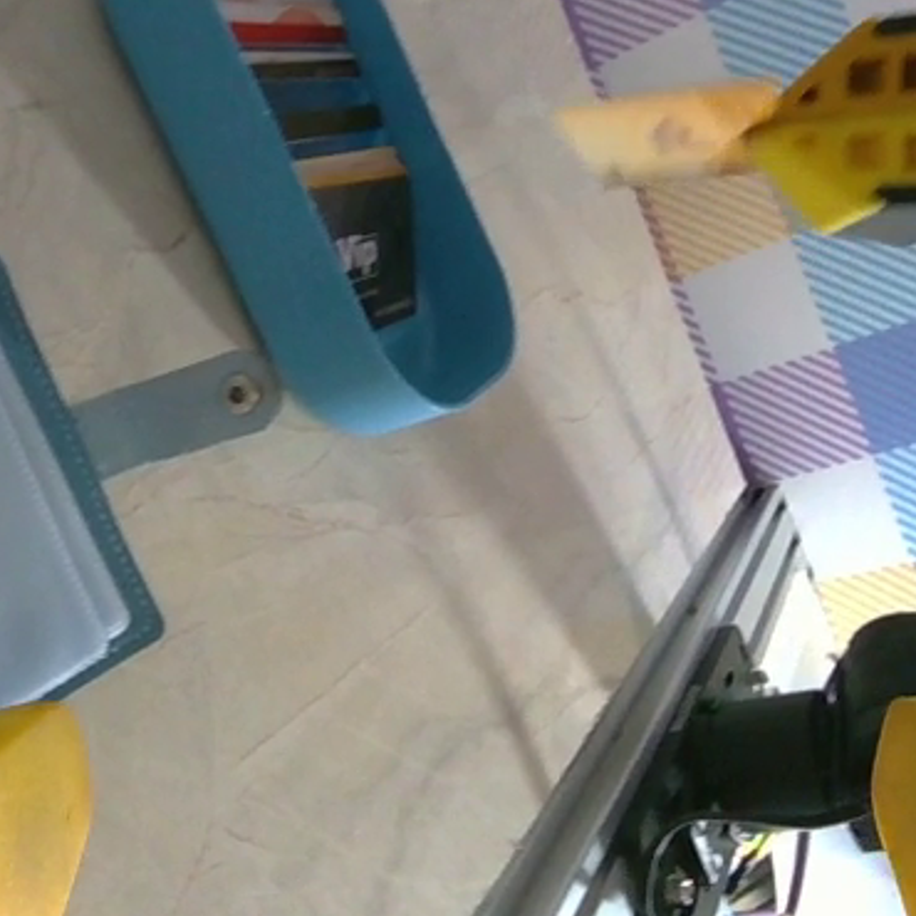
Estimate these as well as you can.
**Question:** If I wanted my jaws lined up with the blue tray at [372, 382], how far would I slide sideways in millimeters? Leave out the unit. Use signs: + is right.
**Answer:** -30

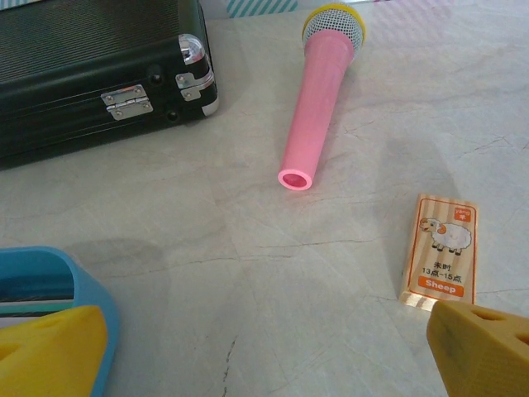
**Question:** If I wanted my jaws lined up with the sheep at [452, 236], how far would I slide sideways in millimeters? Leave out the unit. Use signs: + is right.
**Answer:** +92

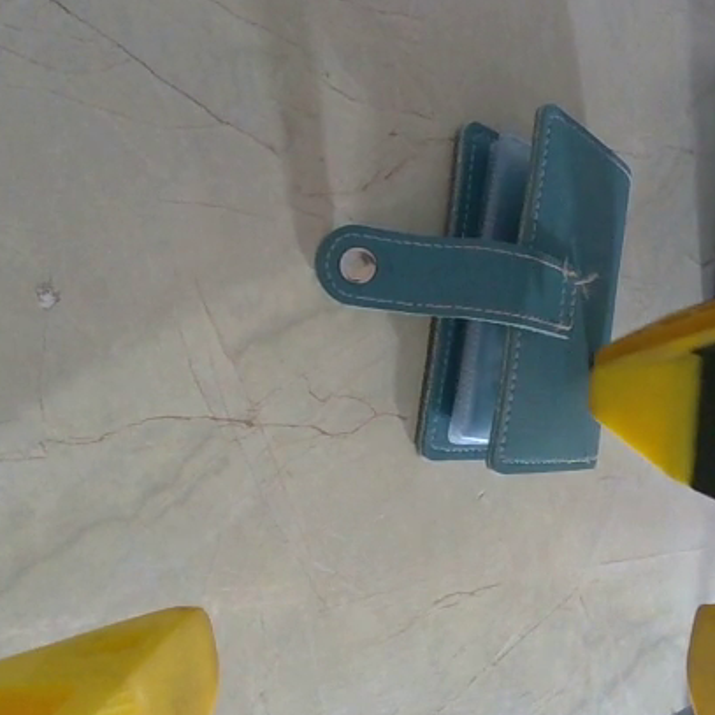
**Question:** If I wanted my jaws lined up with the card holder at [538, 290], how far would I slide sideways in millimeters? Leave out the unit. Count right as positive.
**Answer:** +25

